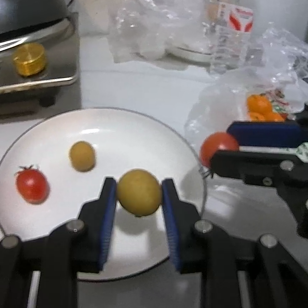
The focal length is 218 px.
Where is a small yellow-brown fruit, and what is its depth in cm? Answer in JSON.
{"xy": [81, 156], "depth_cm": 18.6}
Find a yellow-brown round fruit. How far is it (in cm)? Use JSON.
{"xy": [139, 192], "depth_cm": 10.6}
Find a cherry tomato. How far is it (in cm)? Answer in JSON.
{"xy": [32, 185], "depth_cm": 15.5}
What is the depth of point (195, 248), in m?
0.069
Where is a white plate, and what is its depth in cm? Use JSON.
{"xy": [176, 138], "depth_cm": 20.8}
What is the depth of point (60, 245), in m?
0.065
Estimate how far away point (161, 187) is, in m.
0.114
